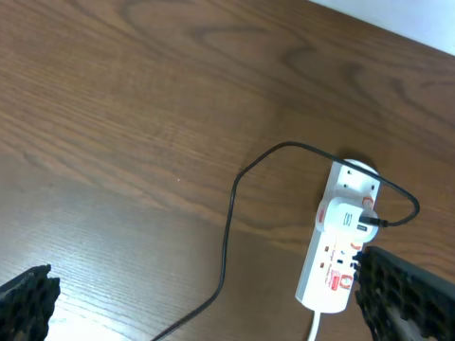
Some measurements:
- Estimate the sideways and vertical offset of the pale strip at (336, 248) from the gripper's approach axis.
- right by 0.189 m, down by 0.194 m
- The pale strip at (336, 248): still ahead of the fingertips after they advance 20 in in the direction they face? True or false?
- false
